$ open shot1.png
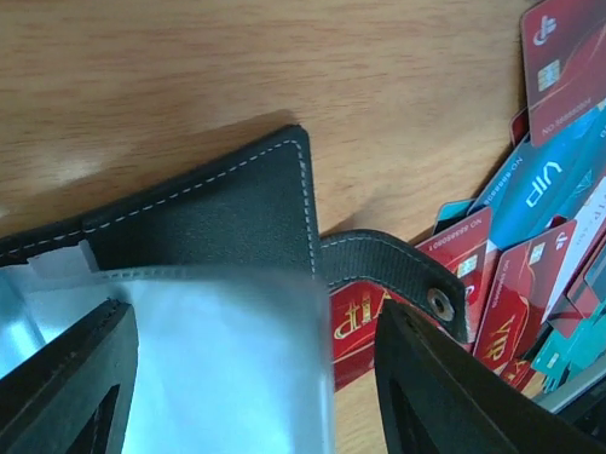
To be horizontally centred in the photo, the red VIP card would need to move left.
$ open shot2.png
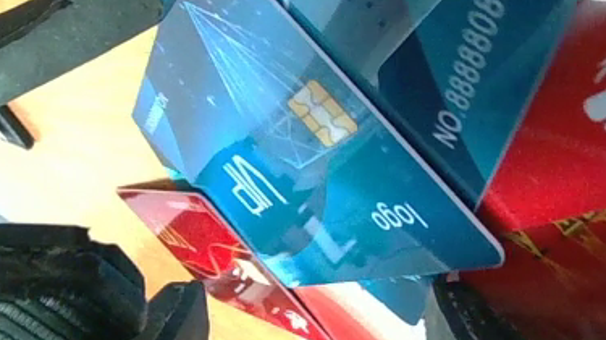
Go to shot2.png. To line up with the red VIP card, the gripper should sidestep left.
